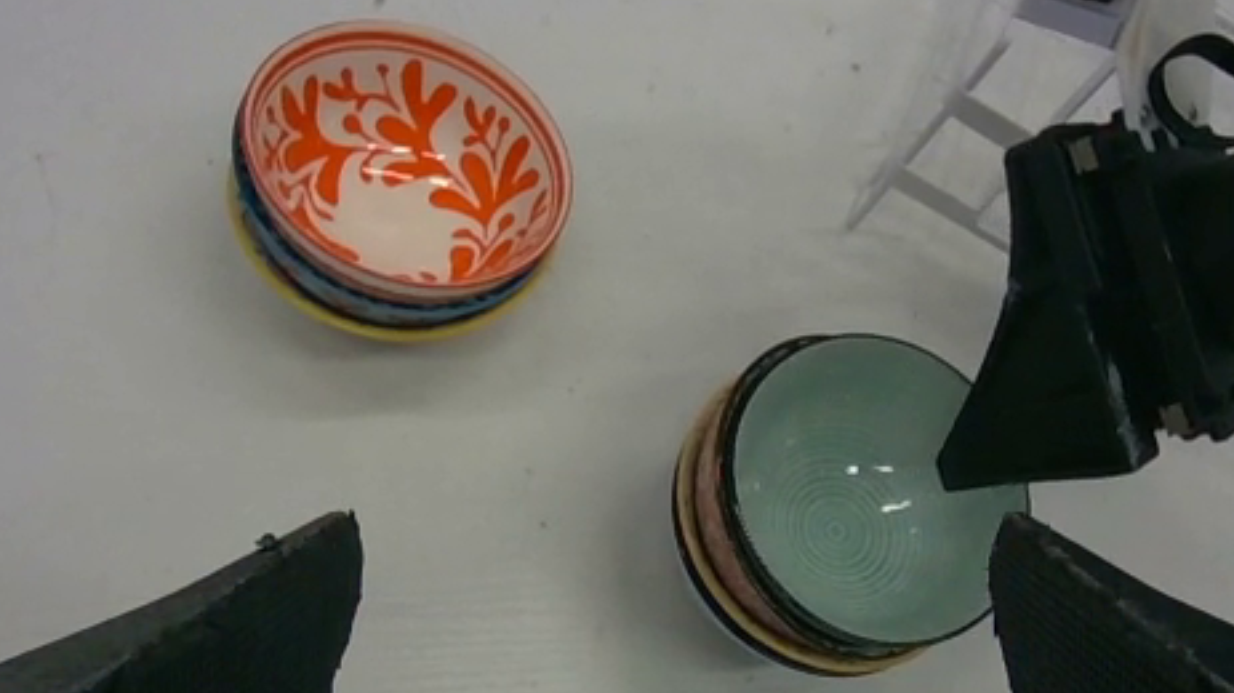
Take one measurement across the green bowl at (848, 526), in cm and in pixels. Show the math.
Physical span ≈ 11.4 cm
Opposite edges: (793, 352), (947, 639)
Span in the image = √((947 - 793)² + (639 - 352)²) = 326 px
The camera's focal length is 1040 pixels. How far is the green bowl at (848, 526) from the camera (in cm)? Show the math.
Distance = focal length × physical span / span in the image = 1040 × 11.4 / 326 = 36.4 cm
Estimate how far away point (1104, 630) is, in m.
0.105
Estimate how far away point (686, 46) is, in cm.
54.3
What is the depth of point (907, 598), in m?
0.370
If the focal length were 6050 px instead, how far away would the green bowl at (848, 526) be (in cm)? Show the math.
Distance = focal length × physical span / span in the image = 6050 × 11.4 / 326 = 211.6 cm
